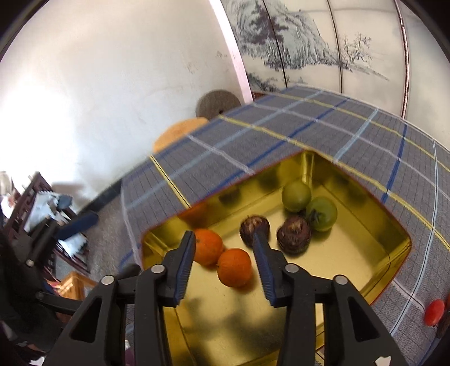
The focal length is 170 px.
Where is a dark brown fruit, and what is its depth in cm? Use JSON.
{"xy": [255, 223], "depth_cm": 18.2}
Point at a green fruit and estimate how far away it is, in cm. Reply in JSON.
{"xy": [296, 196], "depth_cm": 18.1}
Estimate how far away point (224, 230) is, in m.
0.213
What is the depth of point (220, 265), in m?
0.143
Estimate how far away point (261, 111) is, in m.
0.424
